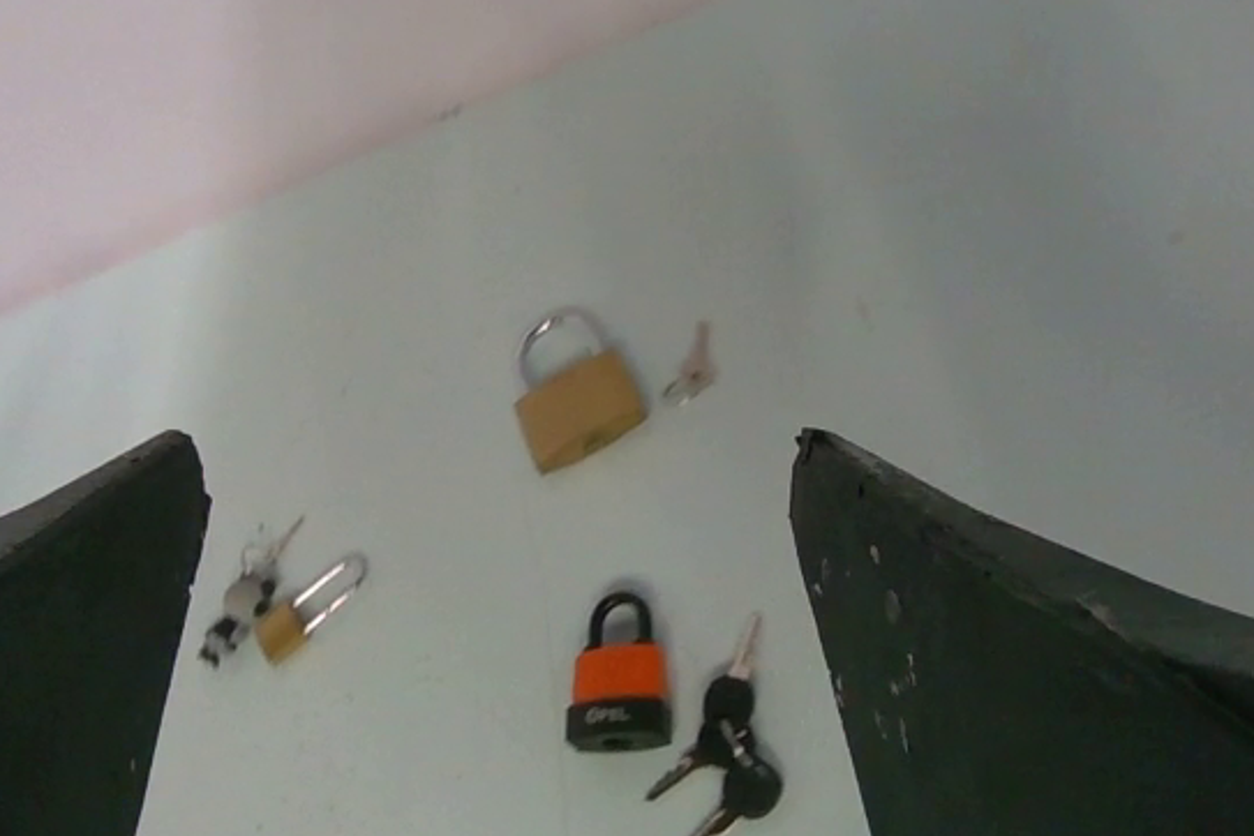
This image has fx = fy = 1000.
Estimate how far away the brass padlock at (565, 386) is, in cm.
56.8
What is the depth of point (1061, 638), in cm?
7.8
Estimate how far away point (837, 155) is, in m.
0.582
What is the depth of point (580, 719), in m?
0.438
